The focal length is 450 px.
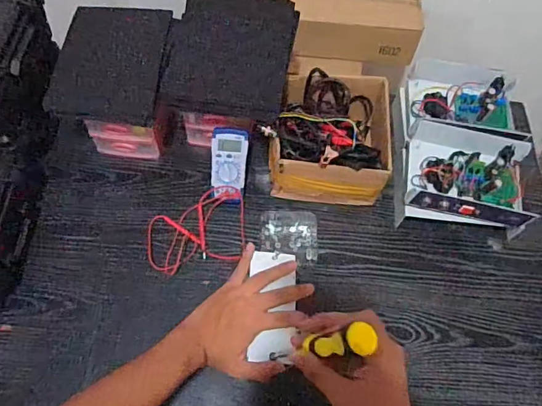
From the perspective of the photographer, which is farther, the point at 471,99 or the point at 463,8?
the point at 463,8

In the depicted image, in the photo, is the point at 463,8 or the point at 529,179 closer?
the point at 529,179

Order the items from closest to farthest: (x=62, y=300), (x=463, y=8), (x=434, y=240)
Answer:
(x=62, y=300) → (x=434, y=240) → (x=463, y=8)

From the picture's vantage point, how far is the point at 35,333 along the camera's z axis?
0.731 metres

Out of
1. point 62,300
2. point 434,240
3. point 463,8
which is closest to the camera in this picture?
point 62,300

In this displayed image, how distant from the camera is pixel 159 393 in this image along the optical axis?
499mm

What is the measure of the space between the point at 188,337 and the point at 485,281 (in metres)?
0.551

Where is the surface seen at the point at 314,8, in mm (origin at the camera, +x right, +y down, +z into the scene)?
(107, -484, 1122)

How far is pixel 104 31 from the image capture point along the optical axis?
2.667 feet

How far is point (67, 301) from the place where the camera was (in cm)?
75.8

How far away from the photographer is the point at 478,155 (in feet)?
2.665

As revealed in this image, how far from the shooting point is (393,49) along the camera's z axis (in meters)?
1.130

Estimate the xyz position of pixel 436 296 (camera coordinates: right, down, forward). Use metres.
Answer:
(0.287, 0.164, 0.802)

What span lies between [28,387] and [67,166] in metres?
0.384

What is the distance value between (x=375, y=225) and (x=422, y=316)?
17.6 cm

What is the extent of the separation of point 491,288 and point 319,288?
296 millimetres

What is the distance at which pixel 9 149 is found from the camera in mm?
758

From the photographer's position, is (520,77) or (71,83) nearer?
(71,83)

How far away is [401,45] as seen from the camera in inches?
44.24

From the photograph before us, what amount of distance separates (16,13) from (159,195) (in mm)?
395

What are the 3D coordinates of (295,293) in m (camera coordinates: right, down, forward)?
(0.032, 0.117, 0.586)

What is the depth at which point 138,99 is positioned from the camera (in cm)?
85.0

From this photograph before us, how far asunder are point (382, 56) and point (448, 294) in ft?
2.051
